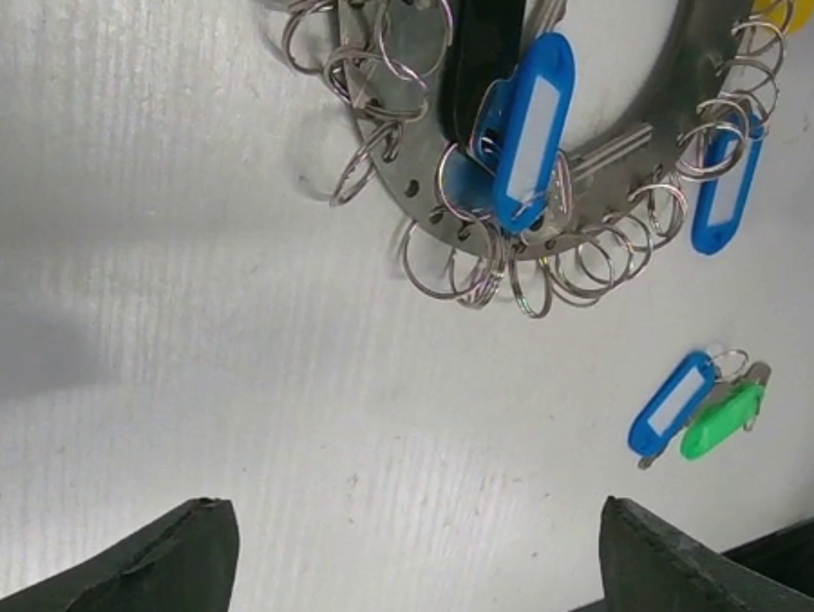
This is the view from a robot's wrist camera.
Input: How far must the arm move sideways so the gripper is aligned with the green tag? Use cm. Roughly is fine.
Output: 14 to the right
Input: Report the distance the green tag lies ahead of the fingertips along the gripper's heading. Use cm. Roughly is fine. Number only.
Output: 15
